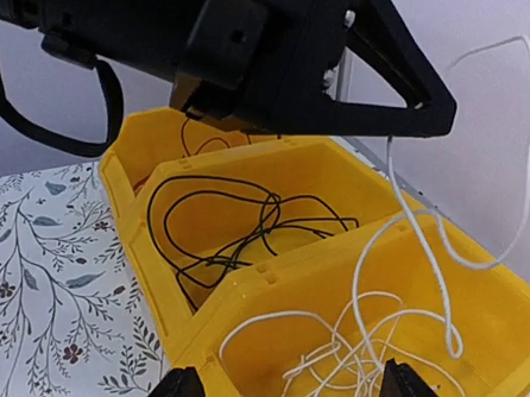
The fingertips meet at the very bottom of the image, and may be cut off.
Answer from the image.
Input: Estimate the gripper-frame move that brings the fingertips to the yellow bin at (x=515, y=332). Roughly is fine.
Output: right: 5 inches, down: 3 inches and forward: 3 inches
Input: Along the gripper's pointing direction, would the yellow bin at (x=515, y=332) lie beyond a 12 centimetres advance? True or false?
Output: false
